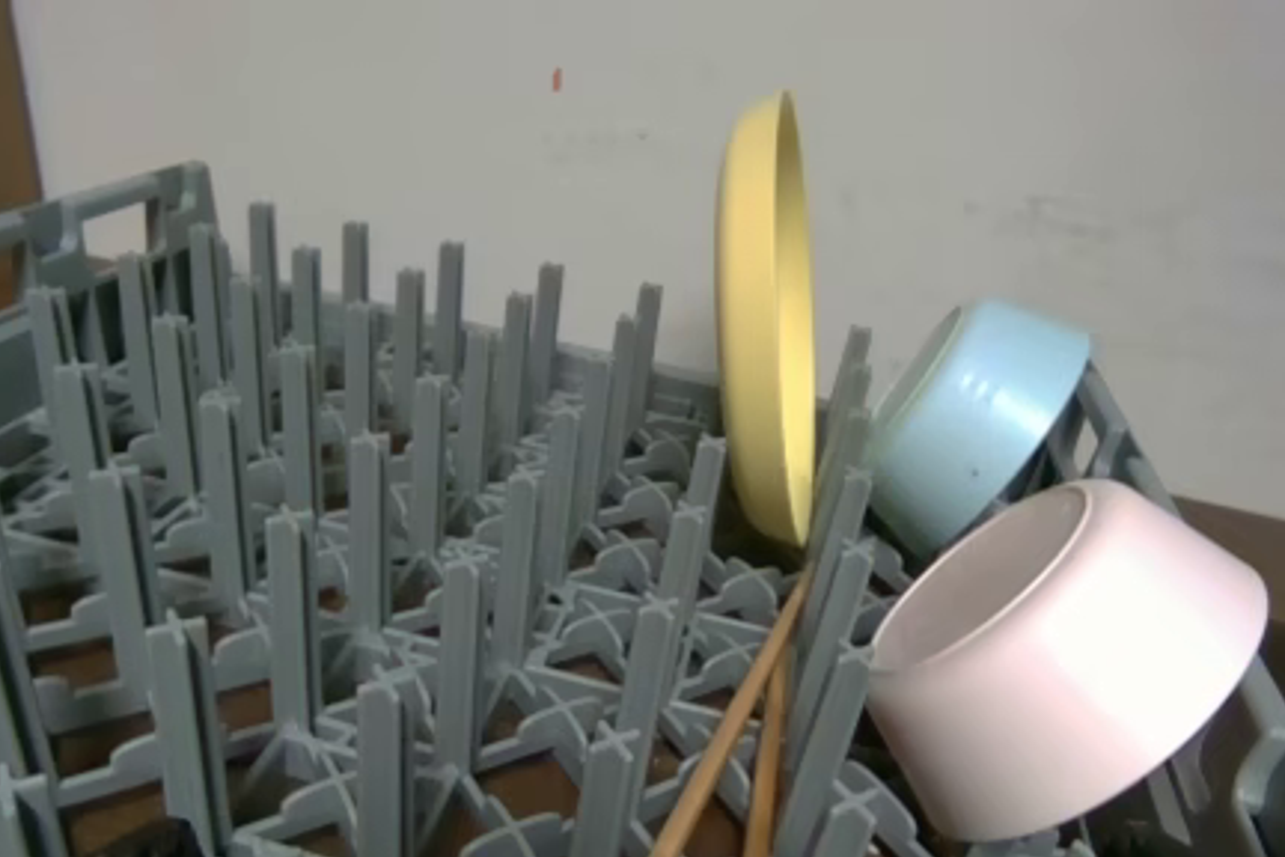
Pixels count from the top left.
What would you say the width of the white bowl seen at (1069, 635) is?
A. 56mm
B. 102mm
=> B
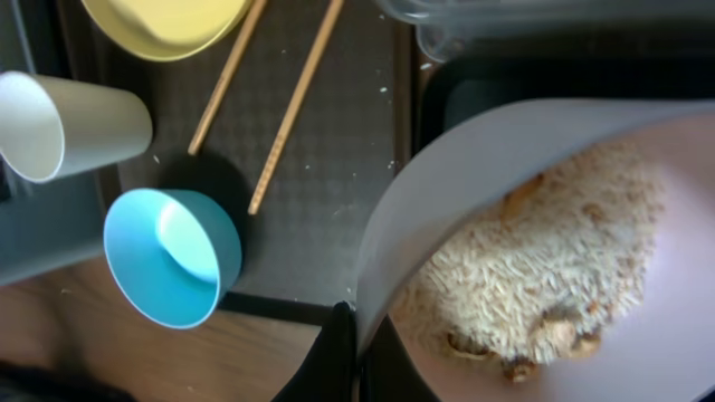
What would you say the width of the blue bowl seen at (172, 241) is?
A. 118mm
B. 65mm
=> A
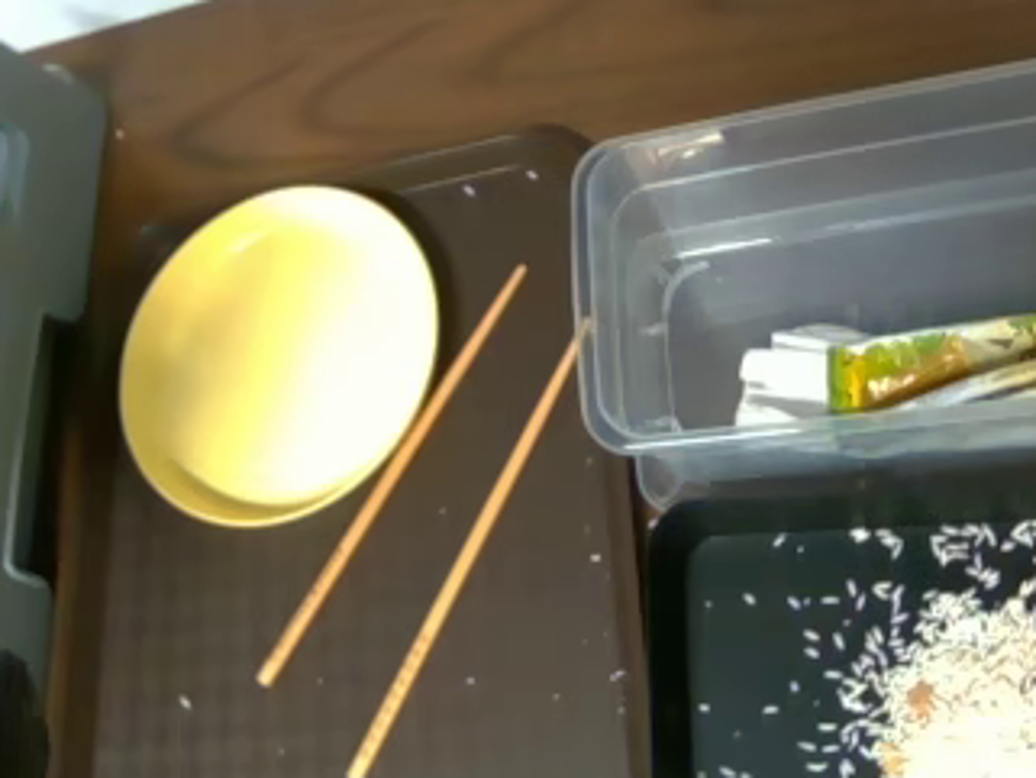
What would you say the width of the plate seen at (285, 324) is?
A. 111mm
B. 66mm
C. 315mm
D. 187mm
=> D
